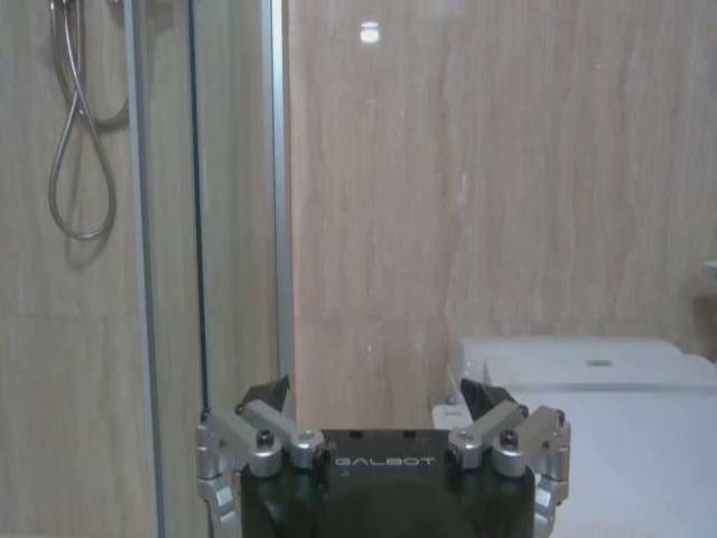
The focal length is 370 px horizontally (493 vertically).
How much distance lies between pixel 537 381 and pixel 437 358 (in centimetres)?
29.3

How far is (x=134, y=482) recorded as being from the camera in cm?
90.4

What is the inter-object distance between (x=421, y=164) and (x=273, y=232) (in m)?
0.360

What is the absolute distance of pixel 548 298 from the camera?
845 millimetres

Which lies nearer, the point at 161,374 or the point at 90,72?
the point at 161,374

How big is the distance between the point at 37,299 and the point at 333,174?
2.489 feet

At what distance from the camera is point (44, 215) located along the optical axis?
871 mm

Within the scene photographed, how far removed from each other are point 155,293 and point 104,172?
0.623 m

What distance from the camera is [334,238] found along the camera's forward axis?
85.6cm

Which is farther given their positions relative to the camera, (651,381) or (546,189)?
(546,189)

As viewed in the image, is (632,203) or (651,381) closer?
(651,381)

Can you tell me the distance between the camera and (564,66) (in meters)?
0.819

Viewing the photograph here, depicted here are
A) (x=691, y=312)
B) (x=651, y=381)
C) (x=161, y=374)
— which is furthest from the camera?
(x=691, y=312)

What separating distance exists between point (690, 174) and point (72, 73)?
1.415 metres

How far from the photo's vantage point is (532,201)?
839 mm

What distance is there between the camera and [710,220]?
80.5 centimetres

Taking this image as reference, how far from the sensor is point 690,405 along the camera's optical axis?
52.7cm

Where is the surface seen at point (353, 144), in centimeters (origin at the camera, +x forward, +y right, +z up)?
(84.9, -1.7, 23.0)

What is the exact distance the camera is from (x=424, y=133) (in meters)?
0.842

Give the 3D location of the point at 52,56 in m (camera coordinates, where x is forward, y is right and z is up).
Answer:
(0.848, -0.725, 0.385)

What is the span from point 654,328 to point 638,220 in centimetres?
19.2

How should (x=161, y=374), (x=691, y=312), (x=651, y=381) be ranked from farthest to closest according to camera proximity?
(x=691, y=312) > (x=651, y=381) > (x=161, y=374)

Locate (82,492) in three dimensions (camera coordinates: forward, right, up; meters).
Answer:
(0.906, -0.699, -0.411)
